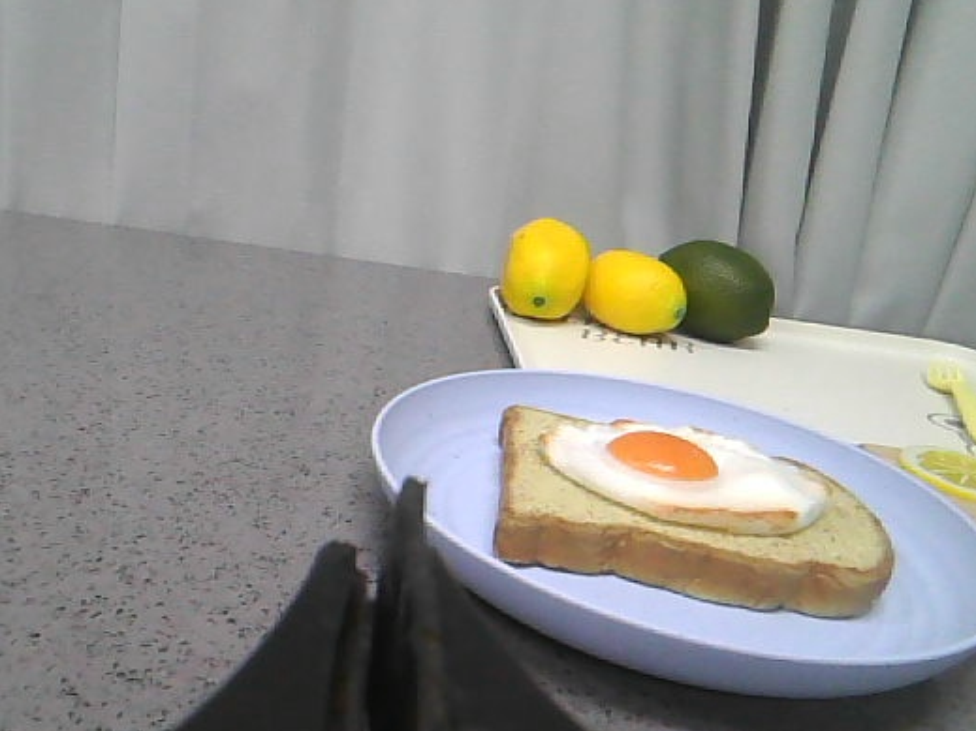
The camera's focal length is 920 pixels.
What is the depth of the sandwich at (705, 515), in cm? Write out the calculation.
True size ≈ 14.0 cm
Opposite edges: (501, 476), (893, 551)
Size in pixels = √((893 − 501)² + (551 − 476)²) = 399 px
Distance from the camera = focal length × true size / size in pixels = 920 × 14.0 / 399 = 32.3 cm
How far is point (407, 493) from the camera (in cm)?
13.4
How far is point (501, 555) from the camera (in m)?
0.31
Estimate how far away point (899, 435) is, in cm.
52.5
